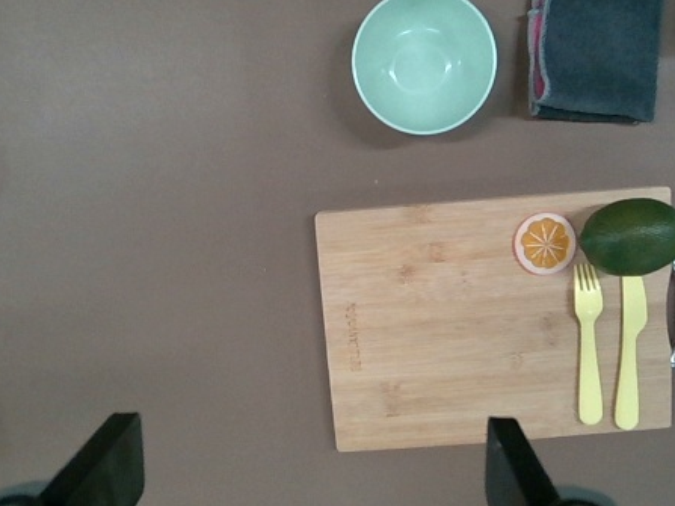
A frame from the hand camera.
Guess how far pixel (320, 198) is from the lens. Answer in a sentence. The range from the camera to pixel (320, 198) is 0.554 metres.
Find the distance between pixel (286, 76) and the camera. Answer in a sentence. The distance between the lens and pixel (286, 76) is 0.534 metres.
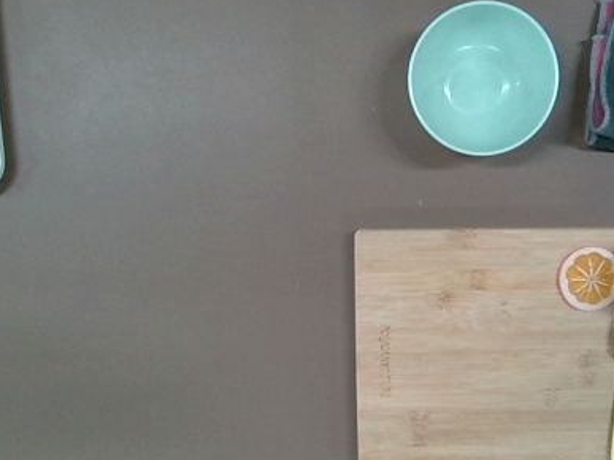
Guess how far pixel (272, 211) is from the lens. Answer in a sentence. The range from the camera to pixel (272, 211) is 0.570 metres.
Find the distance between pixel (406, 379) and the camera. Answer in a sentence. The distance between the lens and pixel (406, 379) is 0.555 metres.
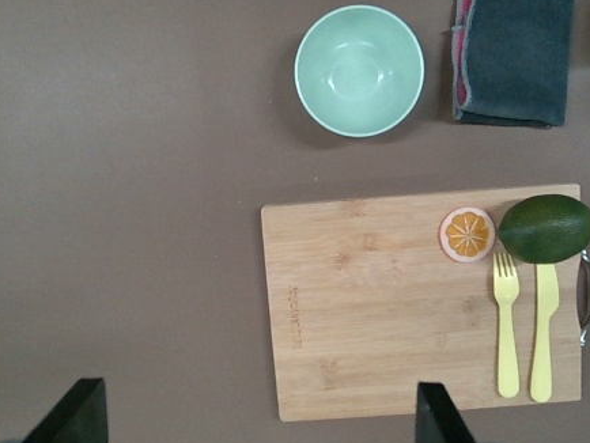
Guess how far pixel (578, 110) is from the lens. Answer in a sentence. The range from the camera to pixel (578, 110) is 0.535 metres.
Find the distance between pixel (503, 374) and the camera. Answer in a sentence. The distance between the lens and pixel (503, 374) is 0.562 metres.
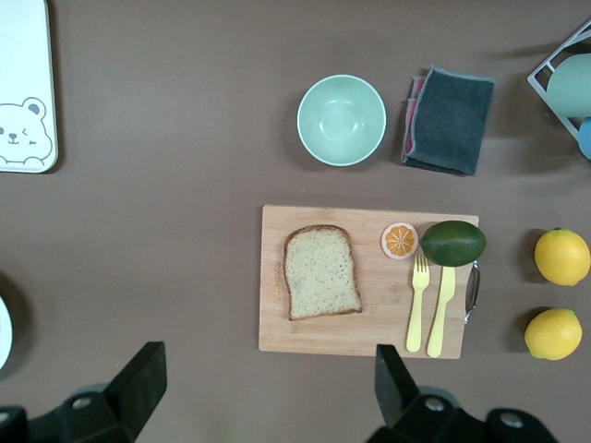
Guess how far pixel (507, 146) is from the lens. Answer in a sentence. The range from the camera to pixel (507, 146) is 0.537 metres.
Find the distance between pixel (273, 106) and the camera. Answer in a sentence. The distance between the lens and pixel (273, 106) is 0.533 metres.
